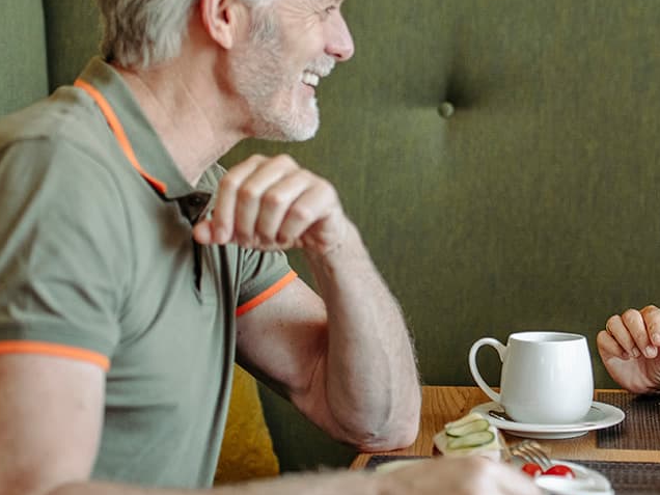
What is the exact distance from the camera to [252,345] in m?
1.66

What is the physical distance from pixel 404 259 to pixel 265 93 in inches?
37.7

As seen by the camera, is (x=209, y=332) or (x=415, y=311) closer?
(x=209, y=332)

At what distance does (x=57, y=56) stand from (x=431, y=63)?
0.60m

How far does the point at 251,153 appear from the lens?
2442mm

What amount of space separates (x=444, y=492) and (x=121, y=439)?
34 centimetres

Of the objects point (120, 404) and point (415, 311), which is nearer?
point (120, 404)

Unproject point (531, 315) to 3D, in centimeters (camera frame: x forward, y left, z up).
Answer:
(237, -32, -11)

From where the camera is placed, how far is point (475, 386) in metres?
2.30

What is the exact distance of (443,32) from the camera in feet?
7.68

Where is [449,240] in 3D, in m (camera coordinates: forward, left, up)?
(2.37, -0.19, 0.01)

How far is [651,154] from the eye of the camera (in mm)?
2309

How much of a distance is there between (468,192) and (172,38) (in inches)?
40.2

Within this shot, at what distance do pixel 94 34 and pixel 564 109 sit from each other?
2.45 ft

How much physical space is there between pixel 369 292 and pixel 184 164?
0.24 metres

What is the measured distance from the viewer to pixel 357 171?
7.82ft

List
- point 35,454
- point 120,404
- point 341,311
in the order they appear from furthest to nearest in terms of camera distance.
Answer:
point 341,311
point 120,404
point 35,454

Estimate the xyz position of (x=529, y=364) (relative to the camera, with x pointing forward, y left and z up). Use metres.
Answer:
(1.58, -0.21, -0.12)

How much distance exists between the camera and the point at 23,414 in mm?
1119

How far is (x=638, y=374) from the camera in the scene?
174 centimetres

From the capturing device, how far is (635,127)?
2.31 meters

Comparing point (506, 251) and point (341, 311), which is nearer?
point (341, 311)

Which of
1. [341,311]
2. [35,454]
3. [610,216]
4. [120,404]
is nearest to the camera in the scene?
[35,454]
